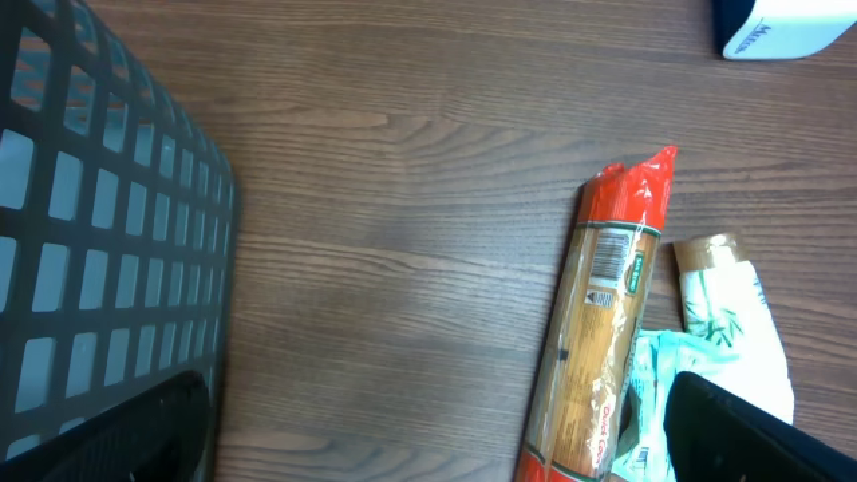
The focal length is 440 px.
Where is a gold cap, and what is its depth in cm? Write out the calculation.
Position in the image: (706, 252)
Endpoints: (706, 235), (713, 267)
Apparent size = sqrt((713 - 706)^2 + (267 - 235)^2) = 33 px
Physical size: about 2.5 cm
Depth = focal length * physical size / apparent size = 440 * 2.5 / 33 = 33.3 cm
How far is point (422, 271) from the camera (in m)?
0.371
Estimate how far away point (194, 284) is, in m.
0.284
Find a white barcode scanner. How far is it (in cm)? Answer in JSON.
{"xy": [766, 28], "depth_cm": 35.3}
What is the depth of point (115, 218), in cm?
19.9
